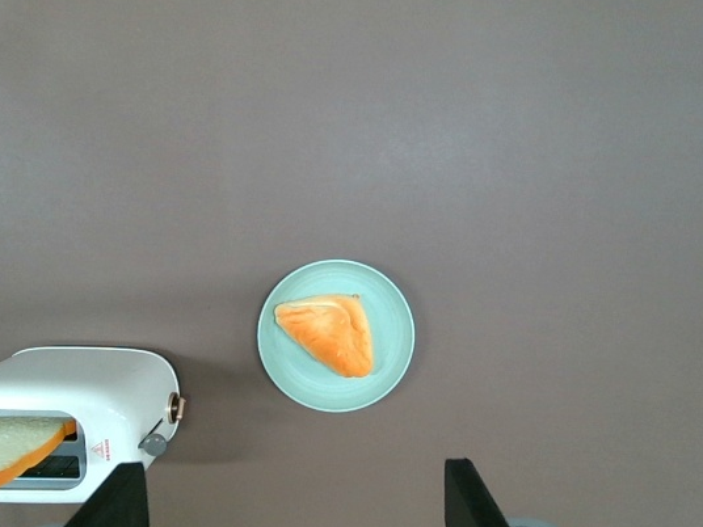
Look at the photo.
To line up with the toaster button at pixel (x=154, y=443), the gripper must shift left.
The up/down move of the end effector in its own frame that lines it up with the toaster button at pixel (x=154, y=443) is 7 inches down.
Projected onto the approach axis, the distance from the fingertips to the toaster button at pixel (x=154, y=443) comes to 14 inches.
